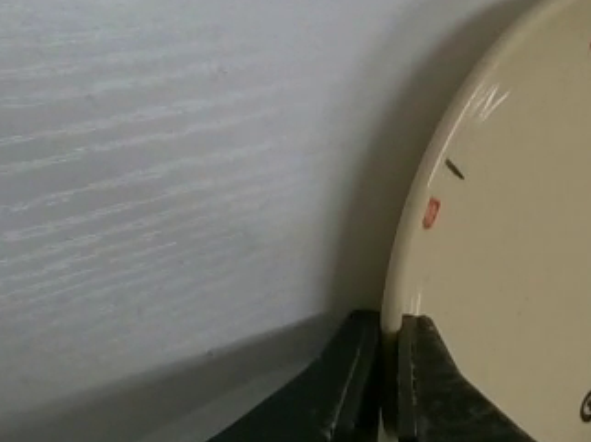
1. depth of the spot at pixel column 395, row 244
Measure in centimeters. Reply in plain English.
The distance from the camera to the spot at pixel column 395, row 244 is 13.4 cm.
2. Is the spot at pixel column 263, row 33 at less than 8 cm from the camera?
no
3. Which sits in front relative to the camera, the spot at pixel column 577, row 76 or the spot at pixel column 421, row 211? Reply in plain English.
Of the two, the spot at pixel column 577, row 76 and the spot at pixel column 421, row 211, the one nearest the camera is the spot at pixel column 421, row 211.
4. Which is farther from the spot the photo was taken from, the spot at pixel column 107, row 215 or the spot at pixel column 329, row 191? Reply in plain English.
Of the spot at pixel column 107, row 215 and the spot at pixel column 329, row 191, the one with the larger depth is the spot at pixel column 329, row 191.
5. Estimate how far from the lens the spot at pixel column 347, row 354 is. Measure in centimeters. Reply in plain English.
The camera is separated from the spot at pixel column 347, row 354 by 11.5 cm.
